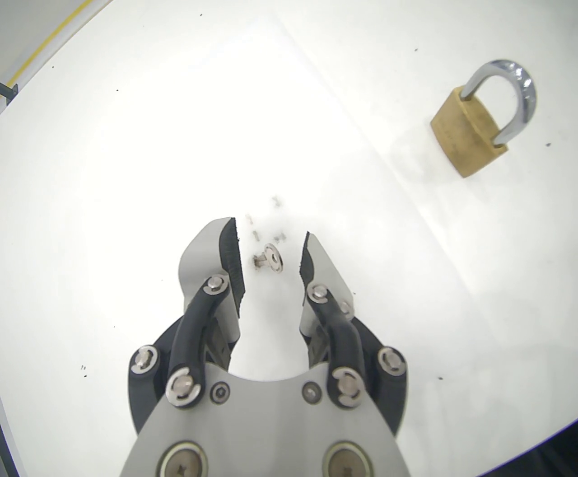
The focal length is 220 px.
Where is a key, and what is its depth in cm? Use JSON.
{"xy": [271, 258], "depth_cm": 15.3}
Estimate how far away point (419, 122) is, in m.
0.148
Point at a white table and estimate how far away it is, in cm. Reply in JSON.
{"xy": [134, 158], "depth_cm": 20.3}
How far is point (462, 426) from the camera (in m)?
0.120
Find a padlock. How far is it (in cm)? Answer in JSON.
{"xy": [469, 132], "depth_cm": 11.1}
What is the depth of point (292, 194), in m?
0.162
